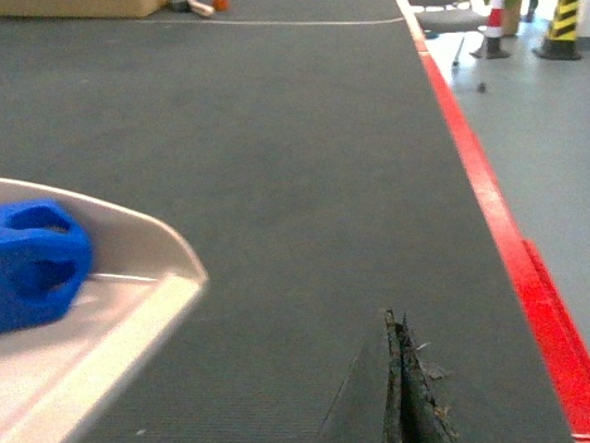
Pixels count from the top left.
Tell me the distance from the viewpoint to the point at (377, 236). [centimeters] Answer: 51.8
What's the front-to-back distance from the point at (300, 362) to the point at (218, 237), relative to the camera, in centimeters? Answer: 14.9
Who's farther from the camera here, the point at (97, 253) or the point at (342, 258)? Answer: point at (342, 258)
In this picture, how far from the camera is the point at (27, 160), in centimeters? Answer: 71.3
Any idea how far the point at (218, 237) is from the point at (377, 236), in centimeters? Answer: 16.4
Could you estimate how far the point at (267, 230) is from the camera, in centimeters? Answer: 53.8
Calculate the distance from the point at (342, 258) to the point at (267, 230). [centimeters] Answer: 9.2
